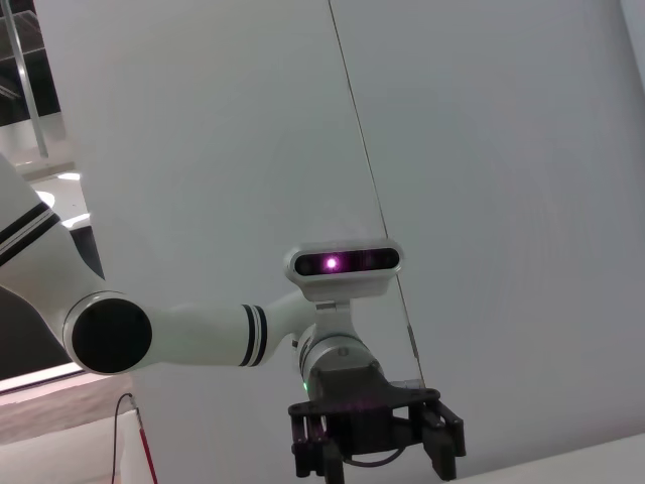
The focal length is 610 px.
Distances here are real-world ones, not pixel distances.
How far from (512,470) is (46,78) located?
3.91 meters

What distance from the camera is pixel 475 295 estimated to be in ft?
2.71

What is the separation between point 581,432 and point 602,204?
1.017 feet

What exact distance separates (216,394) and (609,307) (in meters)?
0.54

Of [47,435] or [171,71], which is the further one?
[47,435]

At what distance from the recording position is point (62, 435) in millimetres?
3680

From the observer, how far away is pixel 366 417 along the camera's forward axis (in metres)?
0.42

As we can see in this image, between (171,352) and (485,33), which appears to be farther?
(485,33)

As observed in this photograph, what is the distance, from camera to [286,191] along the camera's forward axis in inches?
32.02

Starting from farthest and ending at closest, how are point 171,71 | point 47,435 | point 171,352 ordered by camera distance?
point 47,435 → point 171,71 → point 171,352

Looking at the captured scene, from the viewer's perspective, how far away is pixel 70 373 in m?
4.72

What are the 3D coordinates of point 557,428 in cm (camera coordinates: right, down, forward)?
(30.9, 24.9, 83.4)

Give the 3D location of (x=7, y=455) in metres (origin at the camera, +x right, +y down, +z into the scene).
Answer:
(-1.930, 1.268, 3.690)

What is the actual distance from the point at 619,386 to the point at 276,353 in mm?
466

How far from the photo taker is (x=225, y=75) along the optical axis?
81.1cm

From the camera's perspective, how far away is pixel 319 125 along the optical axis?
81.4 cm

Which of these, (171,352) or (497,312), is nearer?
(171,352)

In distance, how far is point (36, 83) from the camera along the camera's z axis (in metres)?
3.90

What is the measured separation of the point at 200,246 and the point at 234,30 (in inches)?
11.38

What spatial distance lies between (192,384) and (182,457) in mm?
96

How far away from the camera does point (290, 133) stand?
2.668 ft

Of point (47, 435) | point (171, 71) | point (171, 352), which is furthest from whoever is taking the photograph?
point (47, 435)

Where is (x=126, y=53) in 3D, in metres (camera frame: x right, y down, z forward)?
(-0.267, -0.250, 0.811)
